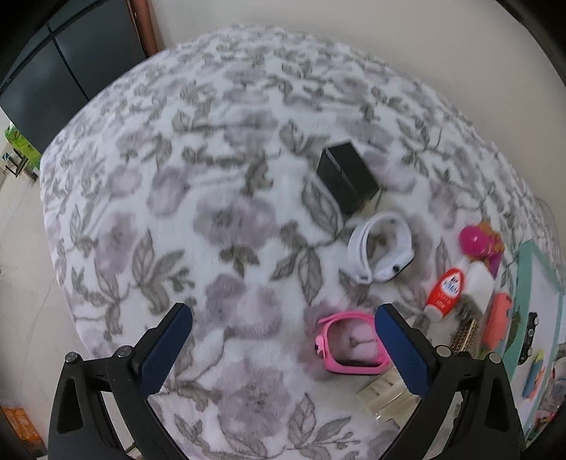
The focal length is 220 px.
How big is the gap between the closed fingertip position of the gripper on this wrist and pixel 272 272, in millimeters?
43

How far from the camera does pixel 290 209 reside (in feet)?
0.62

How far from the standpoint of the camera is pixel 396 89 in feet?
0.88

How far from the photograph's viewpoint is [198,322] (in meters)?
0.16

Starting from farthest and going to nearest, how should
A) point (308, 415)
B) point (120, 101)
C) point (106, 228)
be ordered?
point (120, 101), point (106, 228), point (308, 415)

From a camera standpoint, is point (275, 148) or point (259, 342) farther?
point (275, 148)

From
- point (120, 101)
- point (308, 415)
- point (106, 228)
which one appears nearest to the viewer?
point (308, 415)

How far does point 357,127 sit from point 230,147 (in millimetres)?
151

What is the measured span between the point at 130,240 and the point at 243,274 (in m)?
0.12

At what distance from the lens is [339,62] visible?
290 mm

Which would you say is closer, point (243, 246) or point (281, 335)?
point (281, 335)

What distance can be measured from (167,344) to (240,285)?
93 mm

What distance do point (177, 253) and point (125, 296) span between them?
70 millimetres

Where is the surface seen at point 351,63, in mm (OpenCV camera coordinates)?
(132, -343, 292)

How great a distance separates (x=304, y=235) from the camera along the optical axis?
0.595ft

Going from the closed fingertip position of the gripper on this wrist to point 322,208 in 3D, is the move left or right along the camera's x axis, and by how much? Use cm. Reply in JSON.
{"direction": "right", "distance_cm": 3.6}

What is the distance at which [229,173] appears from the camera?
0.657 ft

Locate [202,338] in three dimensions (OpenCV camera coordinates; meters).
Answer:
(-0.063, 0.076, 0.153)

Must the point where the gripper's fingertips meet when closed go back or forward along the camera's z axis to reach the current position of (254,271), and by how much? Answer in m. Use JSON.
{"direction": "forward", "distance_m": 0.041}

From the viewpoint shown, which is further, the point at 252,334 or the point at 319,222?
the point at 319,222

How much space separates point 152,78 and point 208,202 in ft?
1.20

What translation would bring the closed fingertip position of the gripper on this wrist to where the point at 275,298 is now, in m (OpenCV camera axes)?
(-0.005, 0.008, 0.034)

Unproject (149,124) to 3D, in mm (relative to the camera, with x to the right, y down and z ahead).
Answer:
(-189, -168, 232)

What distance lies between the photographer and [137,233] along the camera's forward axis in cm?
18.1

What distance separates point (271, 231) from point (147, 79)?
1.428ft

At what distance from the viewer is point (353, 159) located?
0.535 feet

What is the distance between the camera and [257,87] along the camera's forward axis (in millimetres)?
253
